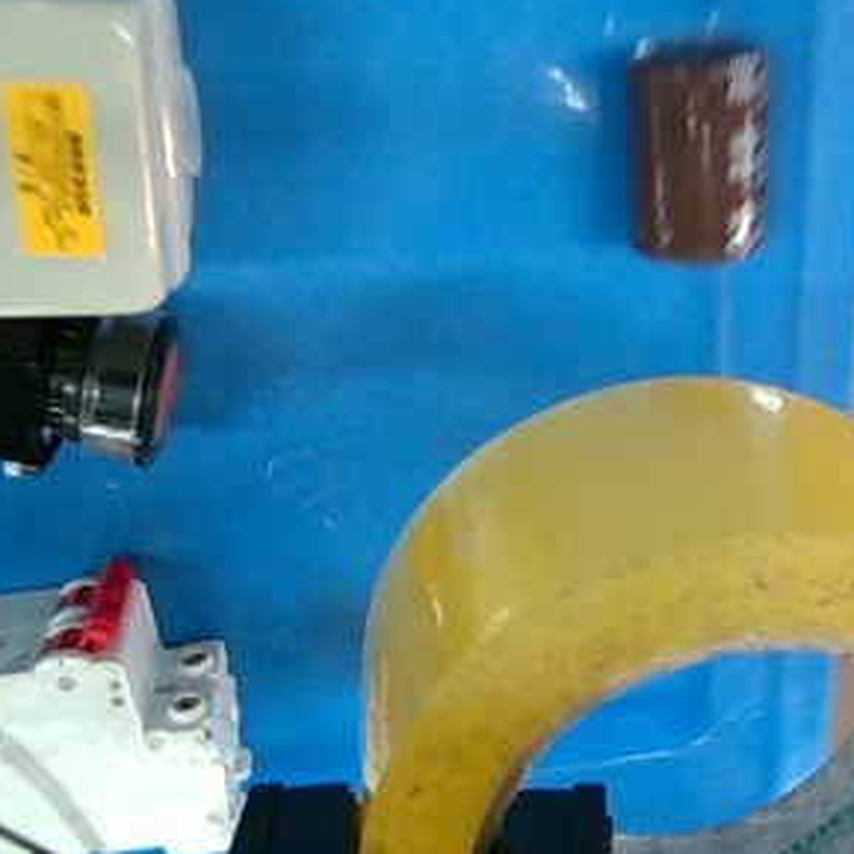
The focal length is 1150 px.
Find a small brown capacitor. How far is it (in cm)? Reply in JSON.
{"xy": [698, 90], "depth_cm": 23.1}
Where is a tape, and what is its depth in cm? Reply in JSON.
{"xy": [672, 524], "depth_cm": 11.9}
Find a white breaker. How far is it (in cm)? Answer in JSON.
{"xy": [93, 740], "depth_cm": 27.8}
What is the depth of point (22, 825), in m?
0.289
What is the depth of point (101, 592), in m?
0.284
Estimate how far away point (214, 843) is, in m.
0.299
